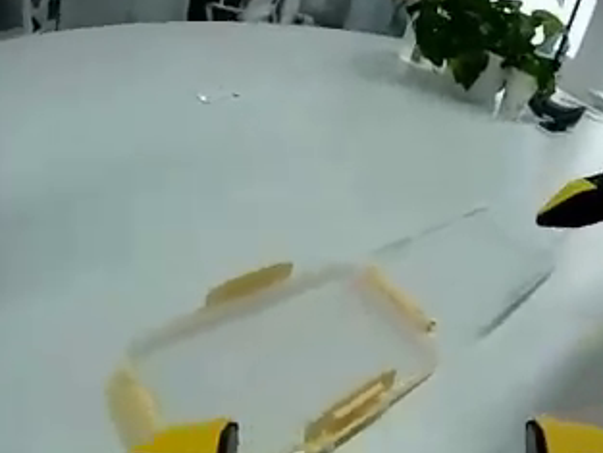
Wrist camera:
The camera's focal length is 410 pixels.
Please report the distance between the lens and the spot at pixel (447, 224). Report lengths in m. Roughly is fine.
Somewhere near 0.39 meters.
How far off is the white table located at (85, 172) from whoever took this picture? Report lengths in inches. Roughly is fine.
Around 14 inches.
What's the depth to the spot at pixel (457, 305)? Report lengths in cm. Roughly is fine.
29 centimeters.
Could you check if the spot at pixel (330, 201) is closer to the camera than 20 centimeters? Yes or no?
No.
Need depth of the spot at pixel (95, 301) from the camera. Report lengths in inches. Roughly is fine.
Estimated at 9 inches.
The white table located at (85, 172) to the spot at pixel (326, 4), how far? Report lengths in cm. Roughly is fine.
It comes to 243 centimeters.
